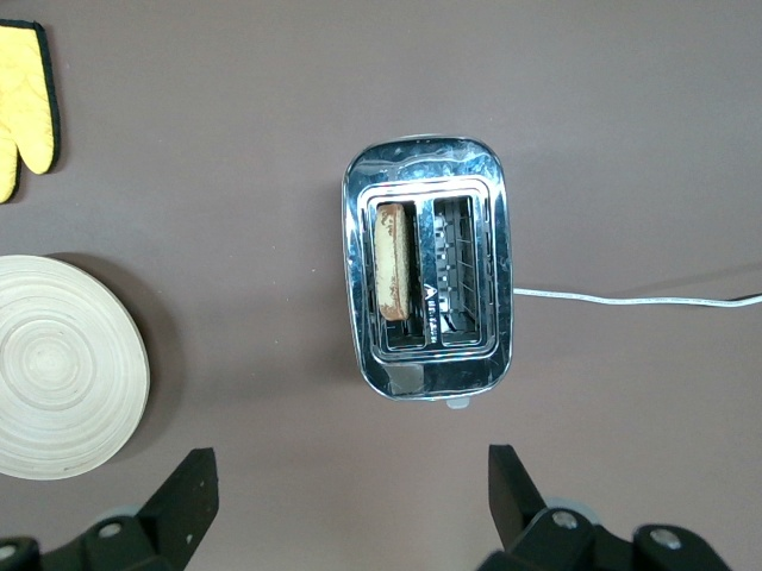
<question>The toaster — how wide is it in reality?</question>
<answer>About 15.3 cm, judging by the image.</answer>
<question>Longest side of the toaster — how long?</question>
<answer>It's about 24.6 cm long.</answer>
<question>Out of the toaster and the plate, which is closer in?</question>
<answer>The toaster is nearer the lens.</answer>
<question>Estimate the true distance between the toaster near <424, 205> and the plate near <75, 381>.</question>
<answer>About 54.0 cm.</answer>
